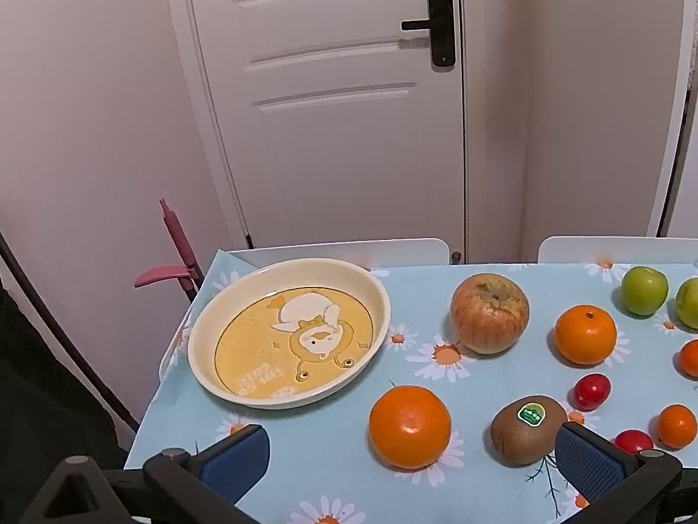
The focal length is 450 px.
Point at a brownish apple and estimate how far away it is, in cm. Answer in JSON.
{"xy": [488, 305], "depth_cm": 36.9}
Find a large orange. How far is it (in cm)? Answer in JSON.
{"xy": [409, 423], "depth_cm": 30.4}
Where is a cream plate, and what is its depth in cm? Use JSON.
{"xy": [293, 329], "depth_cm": 44.0}
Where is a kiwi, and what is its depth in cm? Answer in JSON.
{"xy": [525, 429], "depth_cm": 30.3}
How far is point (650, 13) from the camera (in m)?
0.405
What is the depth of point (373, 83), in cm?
112.8
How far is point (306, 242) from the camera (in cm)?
150.5
